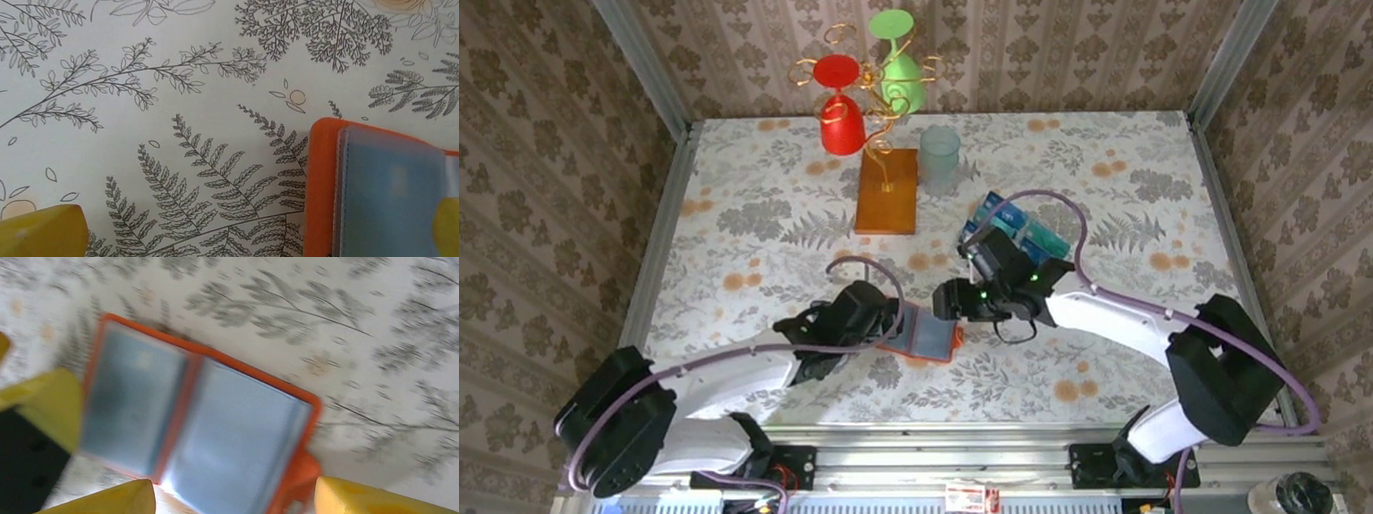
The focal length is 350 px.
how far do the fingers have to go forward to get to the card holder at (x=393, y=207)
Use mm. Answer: Approx. 25 millimeters
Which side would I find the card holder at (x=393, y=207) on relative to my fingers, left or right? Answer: Right
